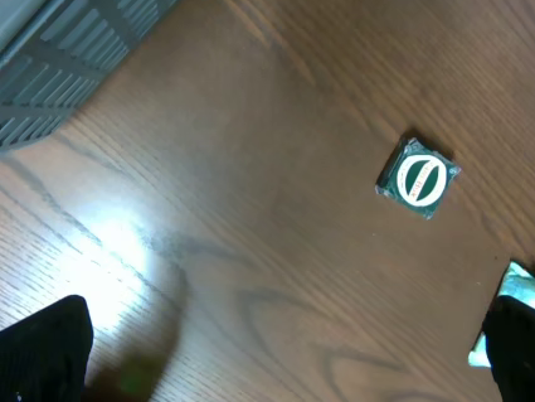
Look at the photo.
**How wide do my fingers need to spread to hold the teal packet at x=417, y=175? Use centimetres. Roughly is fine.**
6 cm

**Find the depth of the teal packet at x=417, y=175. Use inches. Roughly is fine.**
16 in

